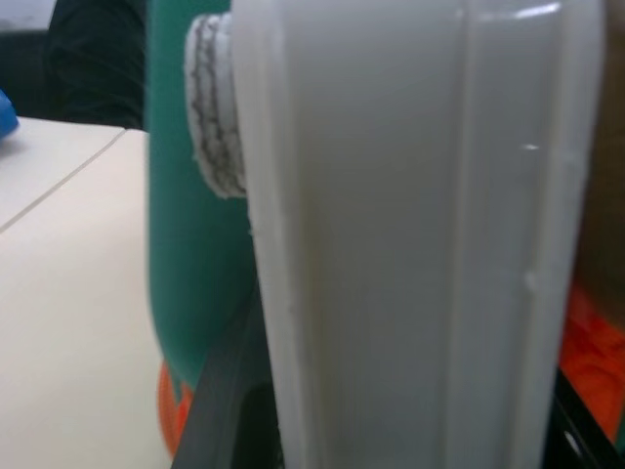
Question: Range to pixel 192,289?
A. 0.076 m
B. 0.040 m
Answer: A

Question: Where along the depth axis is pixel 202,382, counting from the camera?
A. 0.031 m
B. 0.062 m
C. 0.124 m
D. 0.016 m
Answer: B

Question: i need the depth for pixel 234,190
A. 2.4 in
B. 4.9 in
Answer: A

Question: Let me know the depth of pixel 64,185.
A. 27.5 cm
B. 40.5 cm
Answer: B

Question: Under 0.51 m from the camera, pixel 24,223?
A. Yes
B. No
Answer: A

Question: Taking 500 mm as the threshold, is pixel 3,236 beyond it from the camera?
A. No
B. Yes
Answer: A

